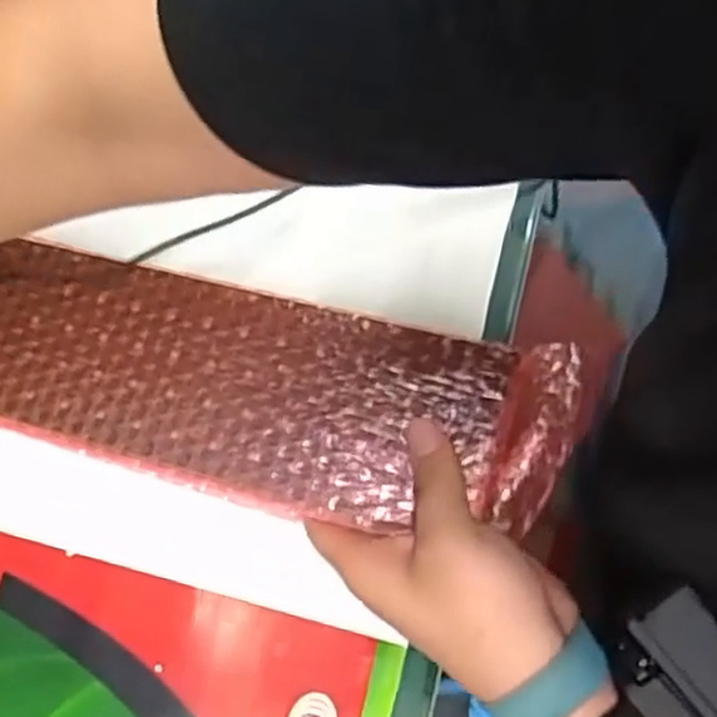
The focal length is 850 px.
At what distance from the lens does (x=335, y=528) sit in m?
0.363

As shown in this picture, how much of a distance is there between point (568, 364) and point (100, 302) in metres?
0.222

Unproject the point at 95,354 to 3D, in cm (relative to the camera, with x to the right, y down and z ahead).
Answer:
(-12.8, -0.2, 39.8)

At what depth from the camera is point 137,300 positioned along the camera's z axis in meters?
0.409

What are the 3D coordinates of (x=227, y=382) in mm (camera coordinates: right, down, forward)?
(-62, 12, 390)

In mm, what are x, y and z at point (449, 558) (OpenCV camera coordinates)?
(34, 78, 330)

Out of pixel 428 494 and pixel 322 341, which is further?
pixel 322 341

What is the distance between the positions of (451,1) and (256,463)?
0.217 m

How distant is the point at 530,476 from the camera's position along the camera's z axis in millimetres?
379

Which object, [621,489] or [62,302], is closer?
[621,489]

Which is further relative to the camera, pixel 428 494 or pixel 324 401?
pixel 324 401

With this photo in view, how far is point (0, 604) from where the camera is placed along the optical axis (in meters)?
0.379

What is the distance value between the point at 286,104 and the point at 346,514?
18.2 centimetres

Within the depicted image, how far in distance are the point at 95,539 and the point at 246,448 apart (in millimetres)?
88

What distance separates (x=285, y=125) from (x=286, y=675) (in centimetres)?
24.5

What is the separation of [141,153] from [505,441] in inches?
7.73

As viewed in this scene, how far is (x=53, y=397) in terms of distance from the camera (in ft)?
1.283

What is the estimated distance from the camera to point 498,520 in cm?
37.6

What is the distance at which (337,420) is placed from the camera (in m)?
0.380

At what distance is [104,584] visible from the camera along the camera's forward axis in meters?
0.384

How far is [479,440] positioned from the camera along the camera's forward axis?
0.375 meters
